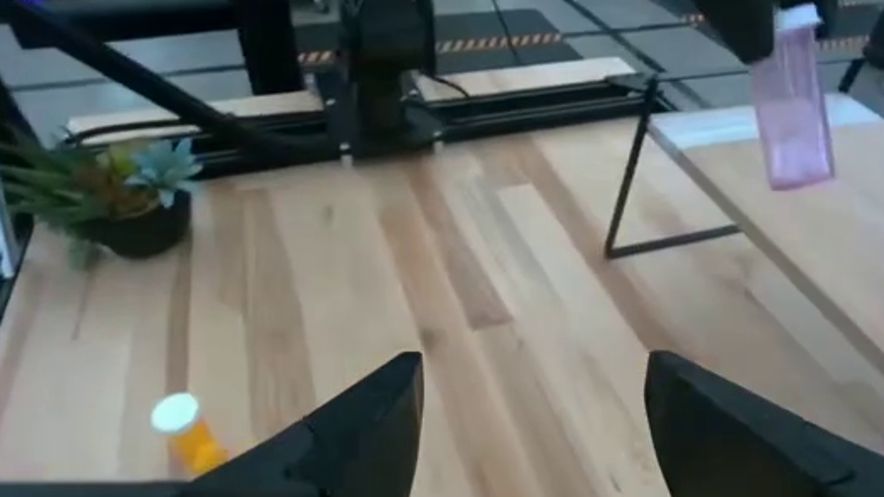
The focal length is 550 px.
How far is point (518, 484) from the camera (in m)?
0.367
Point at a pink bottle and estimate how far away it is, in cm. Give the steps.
Pixel: (788, 93)
Edge pixels: (781, 10), (798, 186)
Size in the image = sqrt((798 - 781)**2 + (186 - 10)**2) = 177 px
Physical size ~ 6.4 cm
Depth = focal length * physical size / size in the image = 550 * 6.4 / 177 = 19.9 cm
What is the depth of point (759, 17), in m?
0.190
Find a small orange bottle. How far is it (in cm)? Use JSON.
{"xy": [180, 423], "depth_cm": 32.1}
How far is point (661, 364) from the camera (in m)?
0.101
